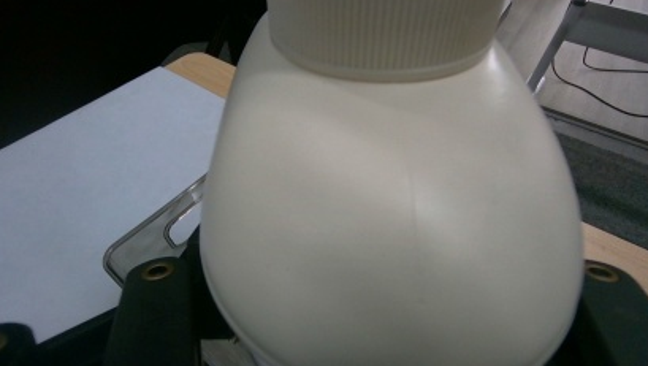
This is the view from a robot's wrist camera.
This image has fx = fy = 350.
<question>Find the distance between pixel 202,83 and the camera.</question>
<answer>approx. 44.1 cm</answer>
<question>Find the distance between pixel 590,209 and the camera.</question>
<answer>approx. 109.5 cm</answer>
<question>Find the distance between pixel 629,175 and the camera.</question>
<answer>approx. 118.5 cm</answer>
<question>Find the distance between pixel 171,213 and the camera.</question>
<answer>approx. 21.6 cm</answer>
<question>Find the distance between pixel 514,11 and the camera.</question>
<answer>approx. 193.7 cm</answer>
